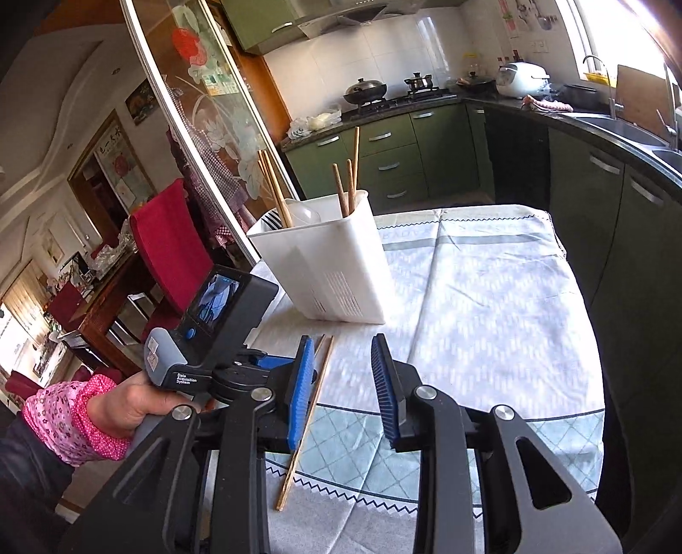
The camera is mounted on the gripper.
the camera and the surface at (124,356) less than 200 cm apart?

yep

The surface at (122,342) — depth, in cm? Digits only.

218.8

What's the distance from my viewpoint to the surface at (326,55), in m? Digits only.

1.582

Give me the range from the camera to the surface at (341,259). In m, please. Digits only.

0.271

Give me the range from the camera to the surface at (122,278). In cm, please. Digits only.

121.2

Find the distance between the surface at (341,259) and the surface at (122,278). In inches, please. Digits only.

64.7

